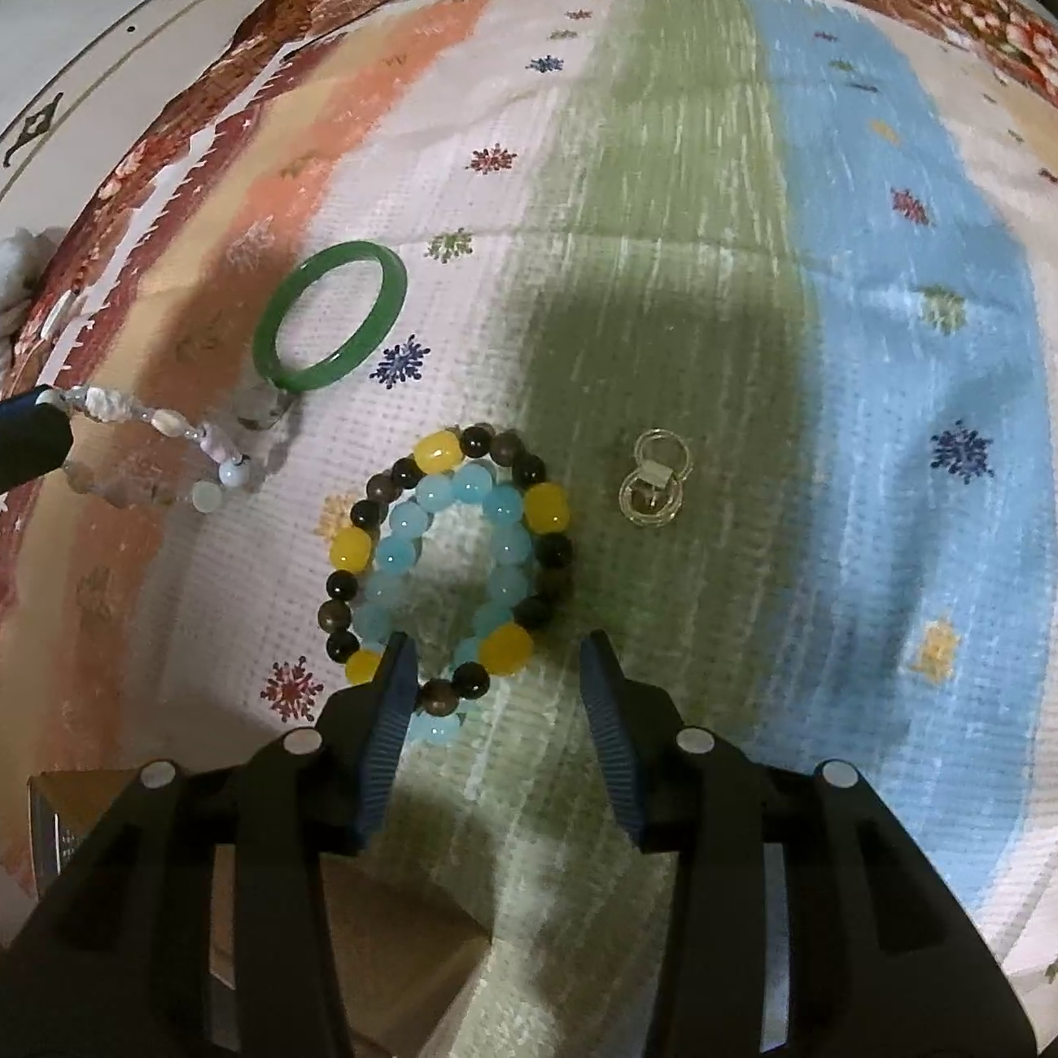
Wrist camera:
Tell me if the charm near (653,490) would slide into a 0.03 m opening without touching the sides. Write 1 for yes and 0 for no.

1

